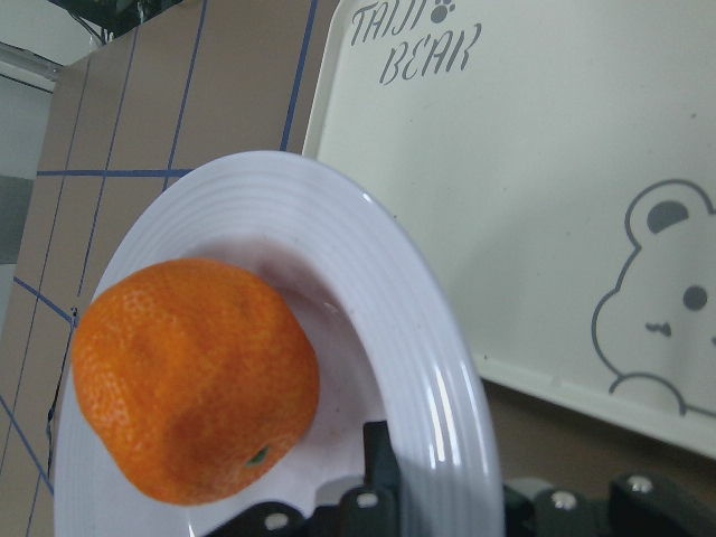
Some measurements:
So how much further back is pixel (495,88) than pixel (290,262), then?
Answer:
150 mm
Could you estimate how far pixel (644,17) is from the camera?
Answer:
253 mm
Quick check: how far is pixel (290,262) from pixel (282,448)?
Answer:
61 mm
I need to know which of pixel (71,126) and pixel (318,210) is farther from the camera.
Answer:
pixel (71,126)
Of pixel (282,448) and pixel (19,468), which sits deeper in the scene?
Answer:
pixel (19,468)
dist pixel (71,126) to pixel (318,210)?
Answer:
1066 mm
